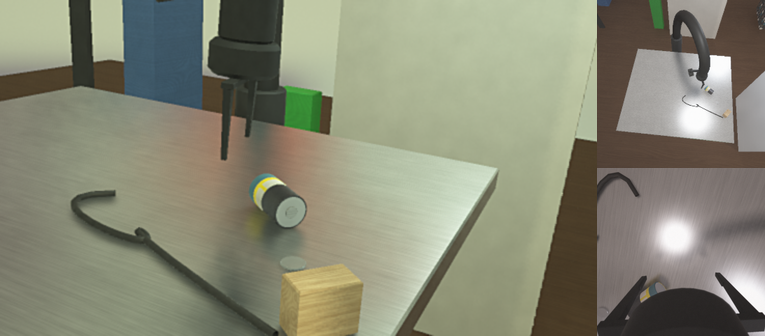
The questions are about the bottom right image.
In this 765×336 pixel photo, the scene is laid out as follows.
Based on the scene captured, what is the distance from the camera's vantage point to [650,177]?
167 mm

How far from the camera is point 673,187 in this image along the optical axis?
17.0cm

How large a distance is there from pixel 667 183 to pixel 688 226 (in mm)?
67

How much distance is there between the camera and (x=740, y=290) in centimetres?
20.8

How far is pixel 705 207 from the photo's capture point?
0.575 feet

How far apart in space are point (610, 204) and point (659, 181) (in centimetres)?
7.9

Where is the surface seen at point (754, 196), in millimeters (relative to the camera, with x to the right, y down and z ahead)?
(108, -82, 171)

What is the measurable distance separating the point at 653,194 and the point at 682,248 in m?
0.090

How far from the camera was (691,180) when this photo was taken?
0.167 meters

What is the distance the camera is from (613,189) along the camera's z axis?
0.171m

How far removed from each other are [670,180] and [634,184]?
0.051 meters

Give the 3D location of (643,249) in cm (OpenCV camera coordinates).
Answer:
(-6.1, -0.4, 19.2)

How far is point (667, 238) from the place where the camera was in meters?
0.187

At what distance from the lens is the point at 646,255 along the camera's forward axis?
194 millimetres

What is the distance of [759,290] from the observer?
0.208 meters

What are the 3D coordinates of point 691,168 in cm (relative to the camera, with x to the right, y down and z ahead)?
(1.5, -11.6, 16.4)
